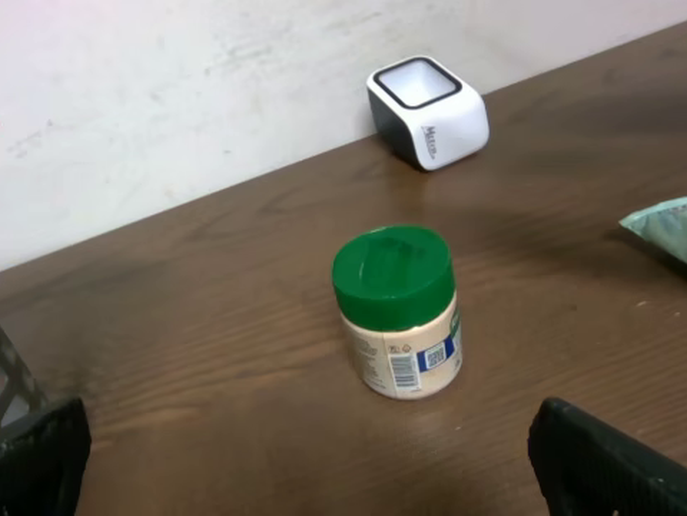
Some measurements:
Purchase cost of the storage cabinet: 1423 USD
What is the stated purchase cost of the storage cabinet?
1423 USD
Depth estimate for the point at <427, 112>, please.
From the viewpoint of this photo, the point at <427, 112> is 48 cm away.
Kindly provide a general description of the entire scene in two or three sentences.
A small container with a green top and a pale body stands on a brown wood-grain surface, with a white and black object behind it near a whitish wall. Part of a pale green item is visible at the right edge. Dark gripper parts appear at the lower left and lower right corners.
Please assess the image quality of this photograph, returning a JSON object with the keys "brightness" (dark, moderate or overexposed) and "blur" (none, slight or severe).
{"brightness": "moderate", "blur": "slight"}
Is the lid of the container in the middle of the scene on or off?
The lid is on.
